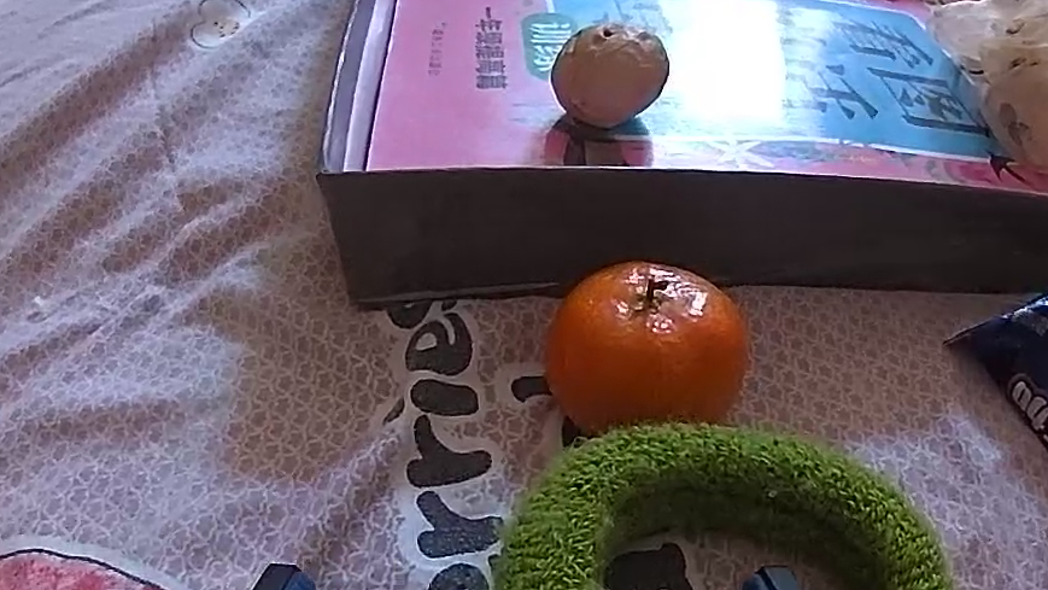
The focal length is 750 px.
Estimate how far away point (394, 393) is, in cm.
15.1
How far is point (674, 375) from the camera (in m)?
0.131
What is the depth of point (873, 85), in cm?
23.2
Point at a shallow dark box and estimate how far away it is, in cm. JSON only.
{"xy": [789, 249], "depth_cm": 16.4}
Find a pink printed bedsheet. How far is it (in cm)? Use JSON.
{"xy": [5, 278], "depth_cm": 16.7}
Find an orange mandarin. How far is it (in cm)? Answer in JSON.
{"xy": [645, 340], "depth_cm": 13.1}
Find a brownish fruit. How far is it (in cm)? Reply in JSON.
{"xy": [609, 72], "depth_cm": 18.4}
